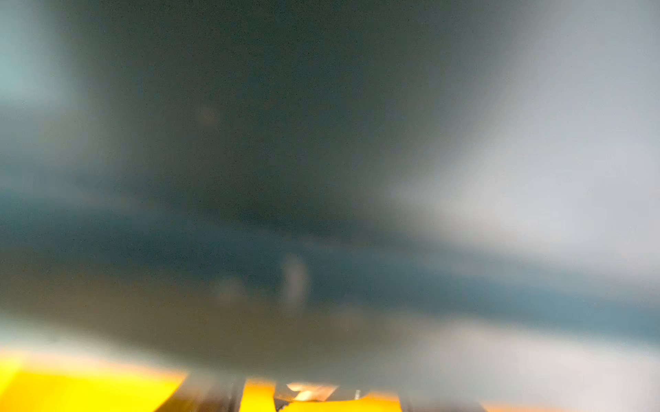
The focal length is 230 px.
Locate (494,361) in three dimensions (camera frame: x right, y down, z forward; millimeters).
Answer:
(83, 70, 111)

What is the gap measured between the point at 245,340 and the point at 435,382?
6.6cm

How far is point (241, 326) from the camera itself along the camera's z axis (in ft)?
0.30

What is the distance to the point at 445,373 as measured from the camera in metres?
0.07

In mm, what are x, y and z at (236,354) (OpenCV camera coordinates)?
(-31, 50, 84)

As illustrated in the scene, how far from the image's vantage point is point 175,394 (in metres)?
0.06

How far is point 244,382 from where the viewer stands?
126mm

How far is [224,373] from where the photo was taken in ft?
0.25

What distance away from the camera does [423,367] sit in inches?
2.87

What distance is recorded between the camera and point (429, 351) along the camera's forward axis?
0.290 ft

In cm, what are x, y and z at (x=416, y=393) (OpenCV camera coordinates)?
(3.3, 6.1, 8.0)

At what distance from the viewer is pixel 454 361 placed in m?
0.11

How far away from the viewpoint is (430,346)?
91 mm
